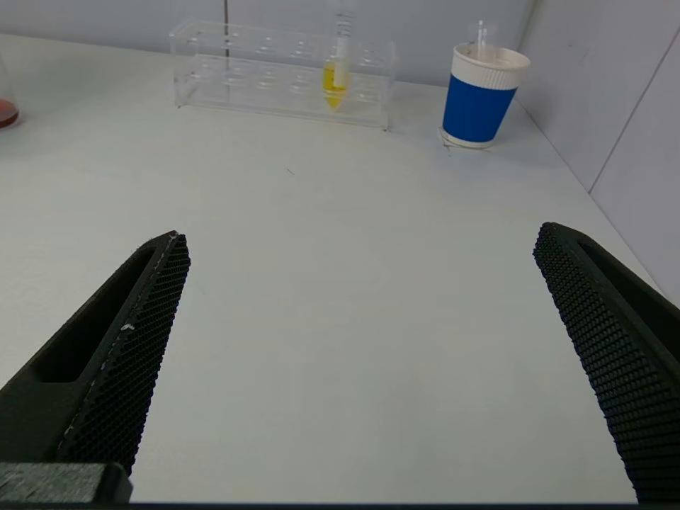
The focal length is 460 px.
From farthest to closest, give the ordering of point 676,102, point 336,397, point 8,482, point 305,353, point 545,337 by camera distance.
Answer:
point 676,102 → point 545,337 → point 305,353 → point 336,397 → point 8,482

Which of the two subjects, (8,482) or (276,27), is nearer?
(8,482)

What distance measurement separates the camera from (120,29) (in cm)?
63.0

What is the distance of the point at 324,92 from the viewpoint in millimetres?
509

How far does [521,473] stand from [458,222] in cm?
21.5

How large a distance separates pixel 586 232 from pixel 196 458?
14.22 inches

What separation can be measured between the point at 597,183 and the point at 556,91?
156 mm

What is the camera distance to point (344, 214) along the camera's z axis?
0.379 meters

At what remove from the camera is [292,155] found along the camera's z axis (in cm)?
44.7

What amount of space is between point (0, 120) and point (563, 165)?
56.3cm

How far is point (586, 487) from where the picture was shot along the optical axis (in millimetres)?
221

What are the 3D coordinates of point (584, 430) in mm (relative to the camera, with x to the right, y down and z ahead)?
(130, 93, 246)

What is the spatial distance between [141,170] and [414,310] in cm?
26.2

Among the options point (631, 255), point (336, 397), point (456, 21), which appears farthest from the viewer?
point (456, 21)

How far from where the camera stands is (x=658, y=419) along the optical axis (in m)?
0.076

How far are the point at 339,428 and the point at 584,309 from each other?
0.159 metres

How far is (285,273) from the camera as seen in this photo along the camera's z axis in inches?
12.39

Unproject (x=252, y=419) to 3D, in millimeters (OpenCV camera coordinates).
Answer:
(-44, 82, 227)

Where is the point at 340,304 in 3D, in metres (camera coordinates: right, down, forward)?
(0.000, 0.032, 0.298)

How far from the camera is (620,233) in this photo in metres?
0.408

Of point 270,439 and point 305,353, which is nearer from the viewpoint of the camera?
point 270,439

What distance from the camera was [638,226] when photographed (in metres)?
0.387

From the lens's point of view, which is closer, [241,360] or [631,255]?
[241,360]
